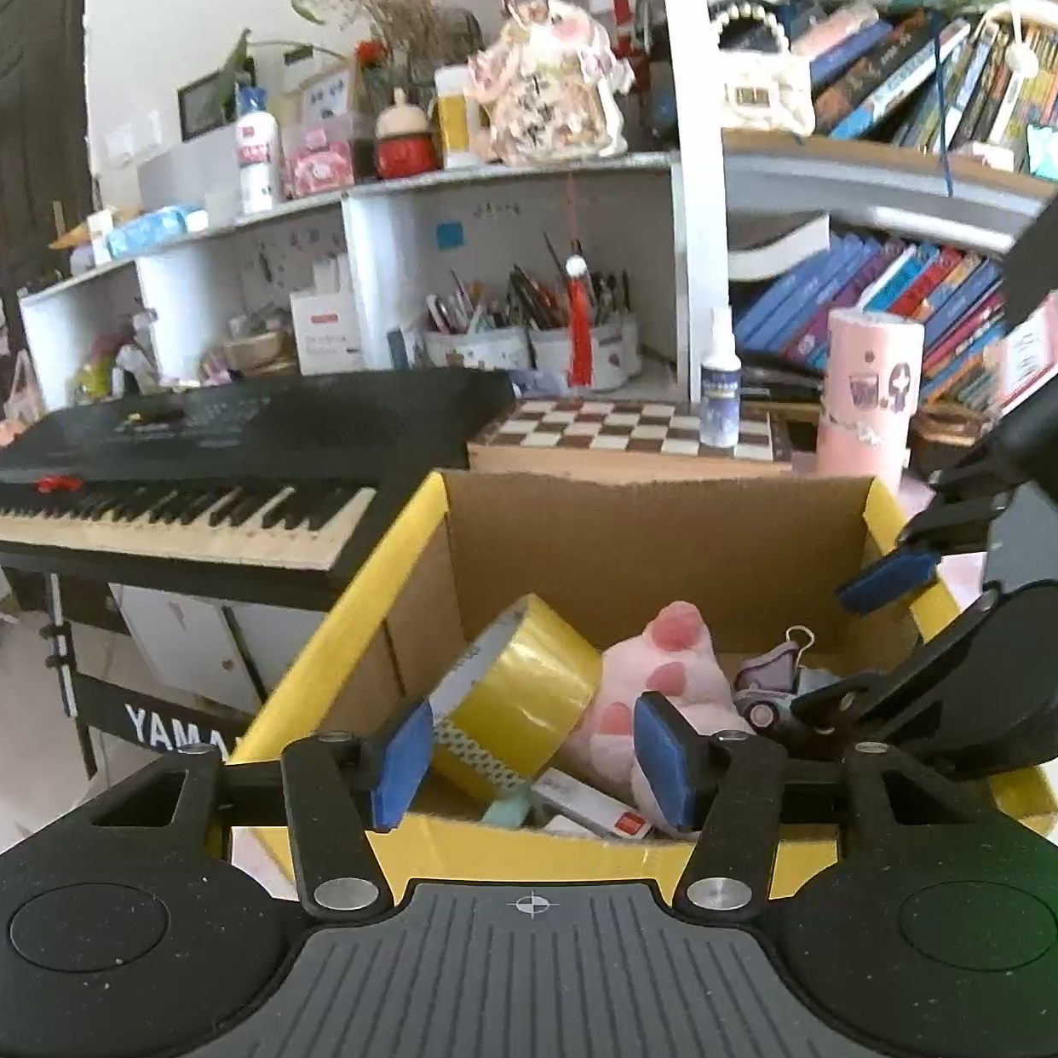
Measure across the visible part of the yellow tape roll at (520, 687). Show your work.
Real size ≈ 8.3 cm
Opposite edges: (449, 778), (571, 627)
Size in pixels = √((571 - 449)² + (778 - 627)²) = 194 px
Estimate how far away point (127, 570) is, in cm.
53.8
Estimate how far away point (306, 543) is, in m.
0.51
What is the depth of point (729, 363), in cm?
48.3
